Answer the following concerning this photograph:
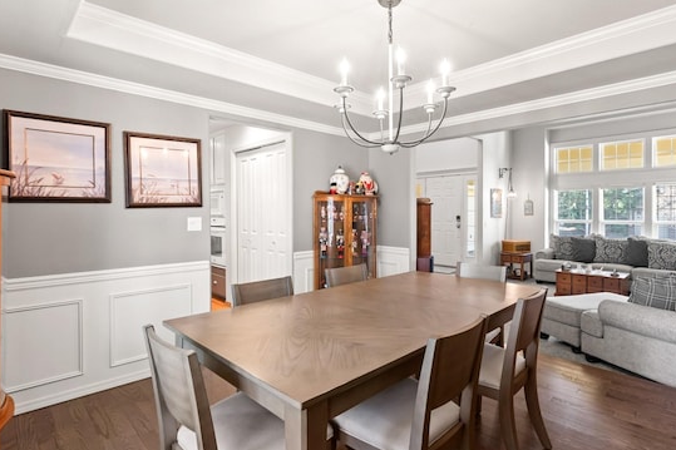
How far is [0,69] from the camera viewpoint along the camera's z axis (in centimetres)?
250

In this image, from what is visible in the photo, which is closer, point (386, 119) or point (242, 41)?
point (242, 41)

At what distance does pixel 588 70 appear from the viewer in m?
2.66

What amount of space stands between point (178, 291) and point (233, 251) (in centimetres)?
209

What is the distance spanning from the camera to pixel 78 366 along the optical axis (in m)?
2.79

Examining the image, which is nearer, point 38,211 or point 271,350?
point 271,350

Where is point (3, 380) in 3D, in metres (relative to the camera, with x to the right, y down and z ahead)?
(-2.13, 0.99, 2.49)

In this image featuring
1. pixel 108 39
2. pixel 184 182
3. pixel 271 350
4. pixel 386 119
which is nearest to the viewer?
pixel 271 350

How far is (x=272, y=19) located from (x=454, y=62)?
1.46 meters

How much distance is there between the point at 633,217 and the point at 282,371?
7856 mm

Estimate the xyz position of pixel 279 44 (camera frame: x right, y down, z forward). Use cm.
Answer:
(-41, -126, 268)

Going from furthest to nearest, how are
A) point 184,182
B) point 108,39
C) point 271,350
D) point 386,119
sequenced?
point 386,119
point 184,182
point 108,39
point 271,350

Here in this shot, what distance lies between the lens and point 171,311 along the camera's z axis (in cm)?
324

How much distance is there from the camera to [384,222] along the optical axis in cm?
478

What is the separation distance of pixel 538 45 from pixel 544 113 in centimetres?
82

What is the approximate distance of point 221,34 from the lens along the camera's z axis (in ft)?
8.37

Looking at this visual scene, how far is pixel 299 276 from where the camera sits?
421 centimetres

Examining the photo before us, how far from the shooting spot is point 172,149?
3214mm

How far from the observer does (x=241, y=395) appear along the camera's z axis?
5.46 ft

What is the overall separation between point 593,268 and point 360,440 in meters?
6.00

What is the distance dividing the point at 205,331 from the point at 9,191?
6.21 feet

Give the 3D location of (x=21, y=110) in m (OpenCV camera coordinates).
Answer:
(-2.07, -0.75, 2.56)

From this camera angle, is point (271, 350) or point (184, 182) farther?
point (184, 182)
